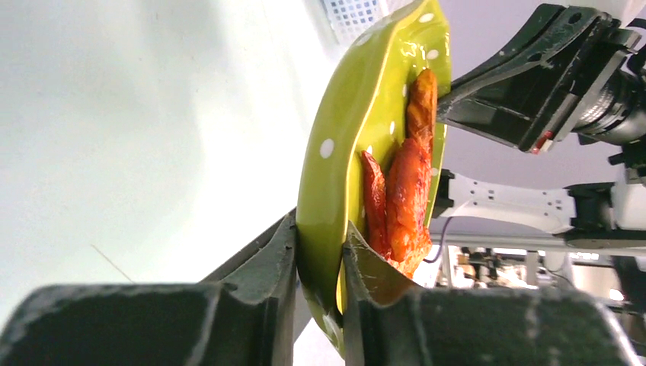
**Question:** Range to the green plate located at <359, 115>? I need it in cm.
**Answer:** 12.0 cm

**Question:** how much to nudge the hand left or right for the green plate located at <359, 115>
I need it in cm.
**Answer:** 1.4 cm right

